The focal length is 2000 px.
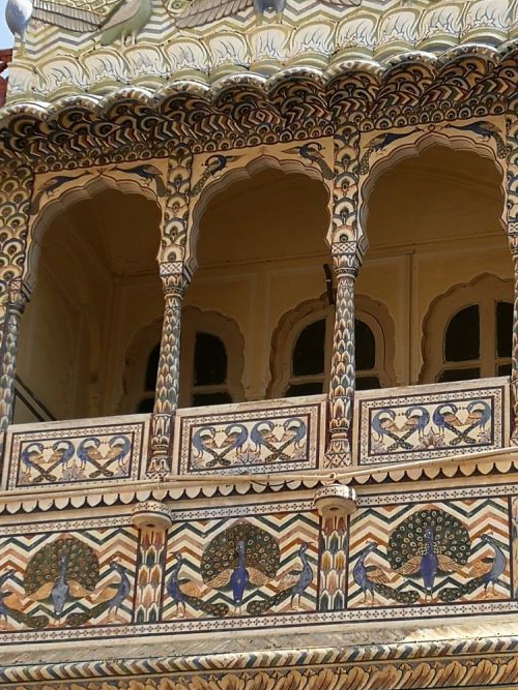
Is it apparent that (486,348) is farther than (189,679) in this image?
Yes

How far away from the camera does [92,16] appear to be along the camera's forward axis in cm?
988

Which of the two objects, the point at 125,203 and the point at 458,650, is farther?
the point at 125,203

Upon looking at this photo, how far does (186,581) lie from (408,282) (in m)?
2.39

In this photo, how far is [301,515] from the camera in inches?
333

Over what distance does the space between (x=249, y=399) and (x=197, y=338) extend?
566mm

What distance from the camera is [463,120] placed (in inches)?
359

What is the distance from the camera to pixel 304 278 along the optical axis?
1039 cm

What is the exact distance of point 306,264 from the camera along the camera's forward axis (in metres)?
10.4

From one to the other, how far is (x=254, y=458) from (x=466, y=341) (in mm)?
1747

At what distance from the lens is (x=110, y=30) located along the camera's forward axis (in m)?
9.76

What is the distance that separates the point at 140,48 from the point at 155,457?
2121 millimetres

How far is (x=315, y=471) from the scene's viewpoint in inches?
335

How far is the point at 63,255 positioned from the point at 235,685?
2963 millimetres

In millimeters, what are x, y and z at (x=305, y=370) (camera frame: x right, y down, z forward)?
(235, 132, 10202)

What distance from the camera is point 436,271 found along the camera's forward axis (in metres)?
10.2

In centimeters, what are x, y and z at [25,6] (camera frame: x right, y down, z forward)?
(-117, -170, 1005)

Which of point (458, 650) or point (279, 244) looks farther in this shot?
point (279, 244)

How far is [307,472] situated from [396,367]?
60.8 inches

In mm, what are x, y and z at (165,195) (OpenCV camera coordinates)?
(-439, -704, 9387)

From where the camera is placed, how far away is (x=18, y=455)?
900 centimetres
